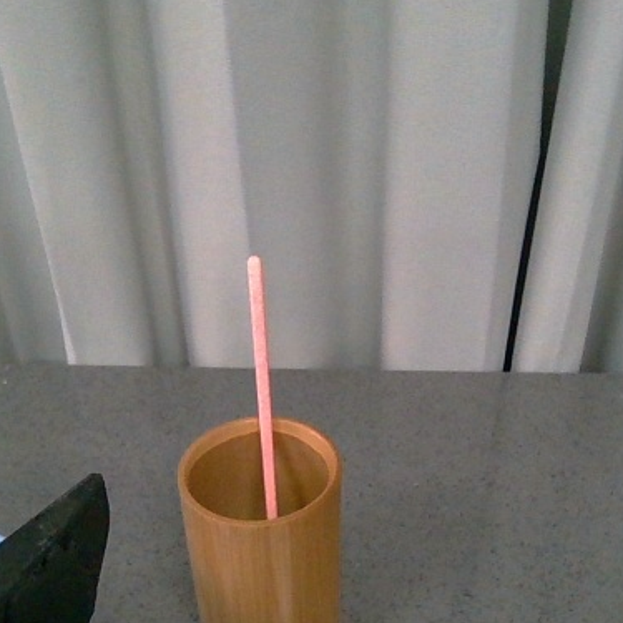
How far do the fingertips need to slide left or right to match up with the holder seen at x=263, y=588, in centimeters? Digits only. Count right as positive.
-3.2
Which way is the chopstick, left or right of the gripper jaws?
left
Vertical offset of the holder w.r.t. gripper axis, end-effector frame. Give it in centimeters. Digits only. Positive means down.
19.1
